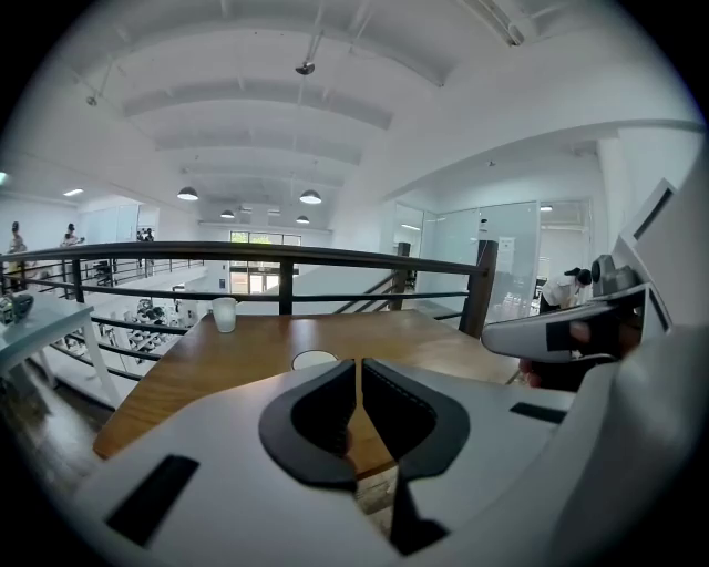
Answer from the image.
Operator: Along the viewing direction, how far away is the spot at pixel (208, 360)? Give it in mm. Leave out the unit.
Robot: 305
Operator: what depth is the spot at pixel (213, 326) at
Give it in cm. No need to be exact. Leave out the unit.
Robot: 46
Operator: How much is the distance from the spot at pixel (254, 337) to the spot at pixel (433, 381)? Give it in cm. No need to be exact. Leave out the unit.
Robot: 53
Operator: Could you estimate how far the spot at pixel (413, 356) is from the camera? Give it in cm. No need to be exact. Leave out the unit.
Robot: 45
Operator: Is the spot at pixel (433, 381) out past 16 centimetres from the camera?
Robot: No
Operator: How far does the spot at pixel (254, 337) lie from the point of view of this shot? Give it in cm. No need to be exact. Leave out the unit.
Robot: 45
